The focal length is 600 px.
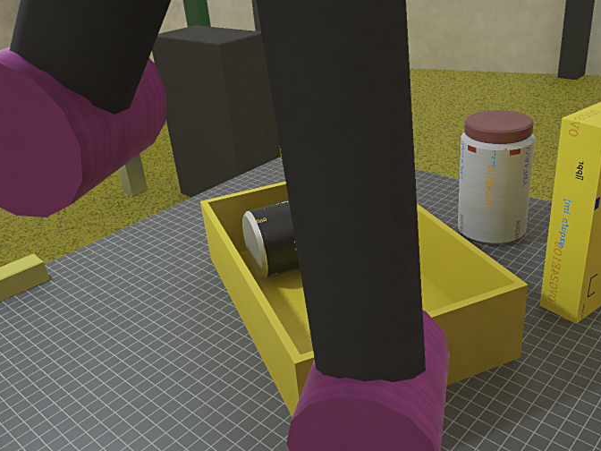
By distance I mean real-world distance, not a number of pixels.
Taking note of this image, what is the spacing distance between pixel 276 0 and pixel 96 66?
87 millimetres

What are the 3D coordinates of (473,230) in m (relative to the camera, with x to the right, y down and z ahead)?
(0.196, 0.006, 0.669)

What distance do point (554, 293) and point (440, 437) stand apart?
327 mm

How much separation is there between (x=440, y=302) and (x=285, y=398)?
19.2cm

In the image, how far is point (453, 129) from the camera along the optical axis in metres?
2.846

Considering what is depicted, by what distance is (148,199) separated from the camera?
2.430 m

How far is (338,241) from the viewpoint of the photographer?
230 millimetres

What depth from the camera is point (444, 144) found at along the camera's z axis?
105.61 inches

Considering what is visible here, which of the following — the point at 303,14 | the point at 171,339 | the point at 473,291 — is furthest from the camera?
the point at 171,339

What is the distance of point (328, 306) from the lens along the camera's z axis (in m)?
0.248

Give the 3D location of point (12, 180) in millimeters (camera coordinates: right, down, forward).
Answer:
(-124, -19, 262)

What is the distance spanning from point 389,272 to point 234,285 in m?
0.362

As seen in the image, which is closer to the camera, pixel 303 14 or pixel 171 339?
pixel 303 14

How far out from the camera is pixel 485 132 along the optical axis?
61.3 cm

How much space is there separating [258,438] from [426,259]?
25.7cm

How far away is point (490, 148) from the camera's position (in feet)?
2.020

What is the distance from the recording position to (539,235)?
0.680m

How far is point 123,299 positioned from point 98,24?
0.457 meters

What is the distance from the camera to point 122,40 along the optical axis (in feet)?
0.778

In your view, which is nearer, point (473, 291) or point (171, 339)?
point (473, 291)

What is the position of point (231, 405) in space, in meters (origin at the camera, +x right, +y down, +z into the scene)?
(-0.056, 0.147, 0.490)

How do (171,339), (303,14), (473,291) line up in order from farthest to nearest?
(171,339)
(473,291)
(303,14)
